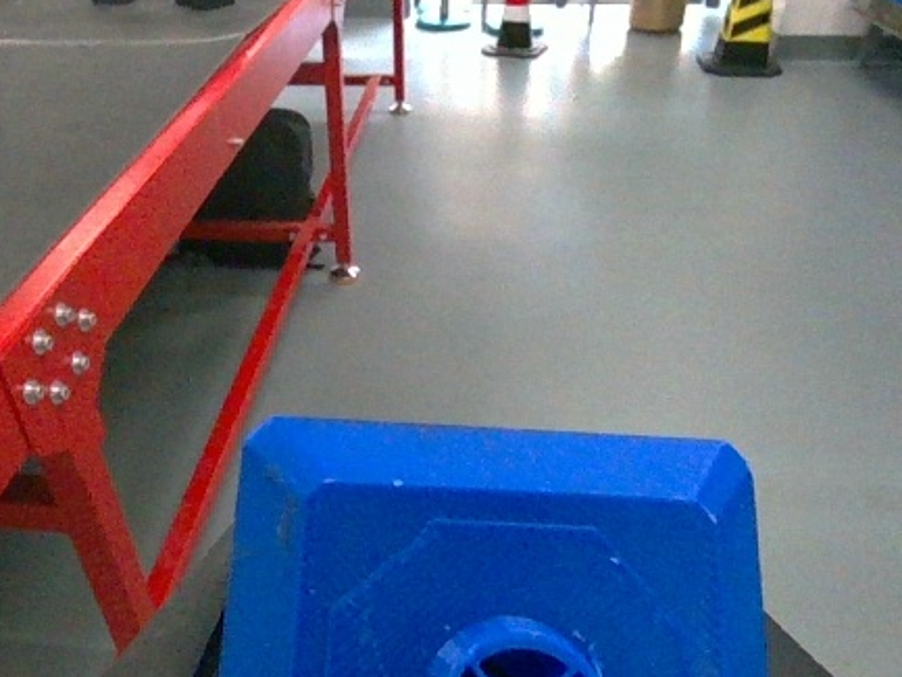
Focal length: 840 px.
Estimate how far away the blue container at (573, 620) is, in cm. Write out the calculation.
Real span ~ 4.3 cm
Endpoints: (226, 620), (761, 620)
Apparent span = 761 - 226 = 535 px
Distance = focal length * real span / apparent span = 840 * 4.3 / 535 = 6.8 cm
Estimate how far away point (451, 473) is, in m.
0.07
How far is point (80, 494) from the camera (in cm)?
76.3
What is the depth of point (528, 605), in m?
0.07
